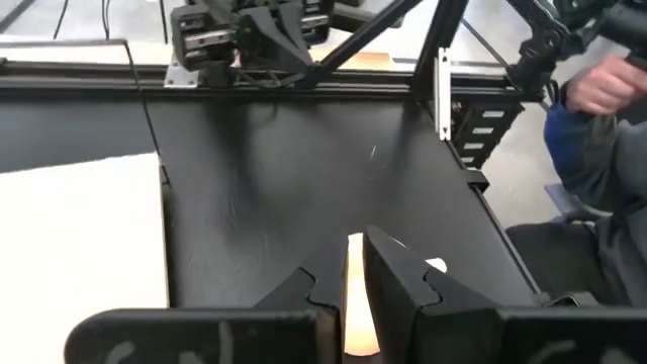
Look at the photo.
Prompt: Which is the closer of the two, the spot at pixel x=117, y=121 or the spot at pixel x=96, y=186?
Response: The spot at pixel x=96, y=186.

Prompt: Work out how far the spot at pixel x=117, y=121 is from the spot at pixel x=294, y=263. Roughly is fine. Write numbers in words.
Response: Thirty-five centimetres.

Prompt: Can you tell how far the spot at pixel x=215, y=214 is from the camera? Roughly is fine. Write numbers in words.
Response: Forty centimetres.

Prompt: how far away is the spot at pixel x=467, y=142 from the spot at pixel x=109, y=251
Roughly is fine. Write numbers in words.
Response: Seventy centimetres.

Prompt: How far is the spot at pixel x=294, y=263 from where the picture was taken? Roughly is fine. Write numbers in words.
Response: Thirty-seven centimetres.

